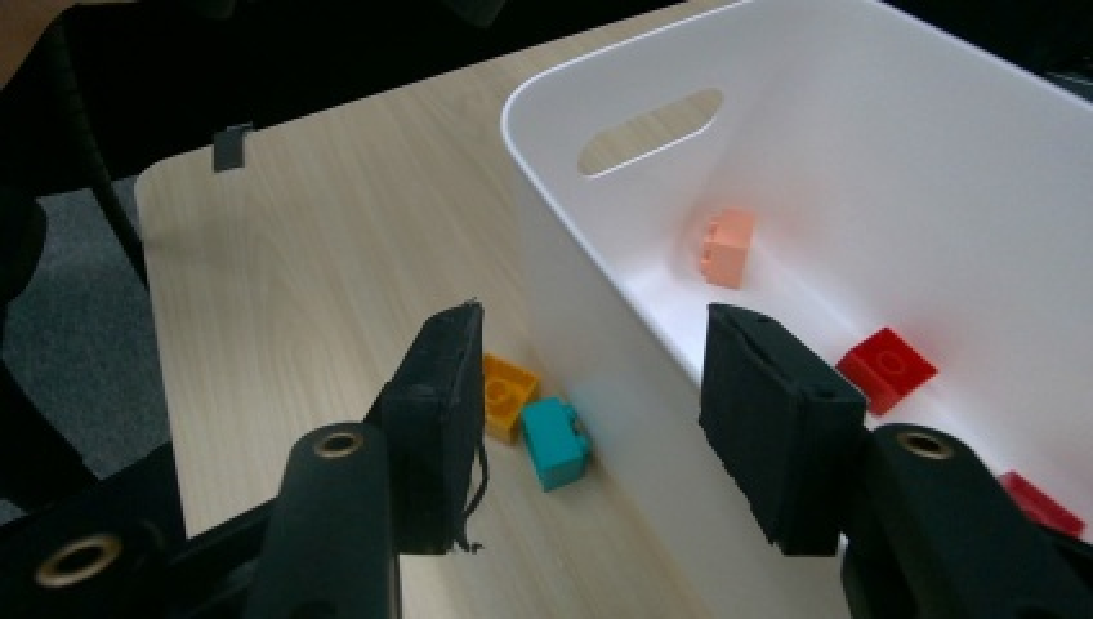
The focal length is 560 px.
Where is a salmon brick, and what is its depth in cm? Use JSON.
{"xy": [730, 246], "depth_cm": 30.5}
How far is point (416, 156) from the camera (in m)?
0.41
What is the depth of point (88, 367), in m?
1.01
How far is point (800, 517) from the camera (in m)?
0.07
